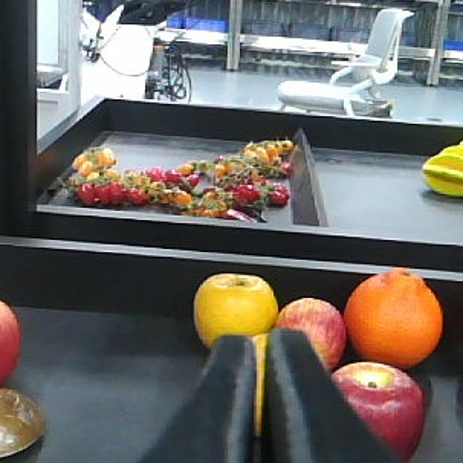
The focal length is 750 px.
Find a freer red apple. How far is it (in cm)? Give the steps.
Location: (381, 393)
Edges: (352, 364), (421, 433)
Apparent span = √((421 − 352)² + (433 − 364)²) = 98 px
True span ≈ 7.1 cm
Depth = focal length × true span / apparent span = 750 × 7.1 / 98 = 54.3 cm
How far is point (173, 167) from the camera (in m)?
1.323
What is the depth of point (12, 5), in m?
0.758
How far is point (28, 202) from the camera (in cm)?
83.4
